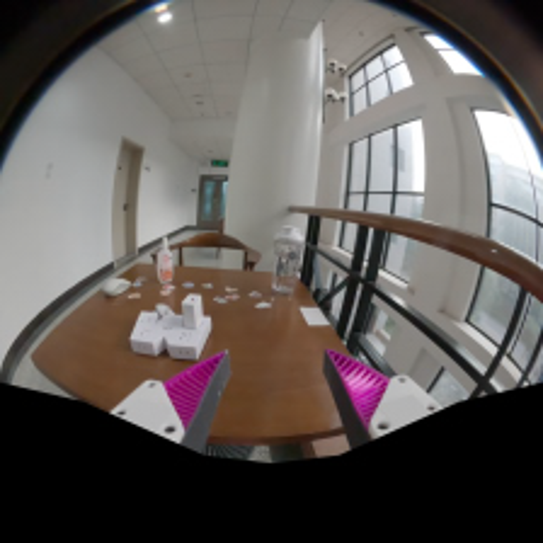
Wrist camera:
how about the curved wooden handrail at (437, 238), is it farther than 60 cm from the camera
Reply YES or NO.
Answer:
NO.
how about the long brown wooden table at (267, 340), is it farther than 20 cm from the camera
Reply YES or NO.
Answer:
YES.
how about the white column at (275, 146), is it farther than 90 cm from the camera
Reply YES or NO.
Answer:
YES.
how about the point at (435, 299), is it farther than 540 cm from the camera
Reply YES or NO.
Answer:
NO.
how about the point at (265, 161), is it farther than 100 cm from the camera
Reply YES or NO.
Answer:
YES.
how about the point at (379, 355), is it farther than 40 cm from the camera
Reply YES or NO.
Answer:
YES.
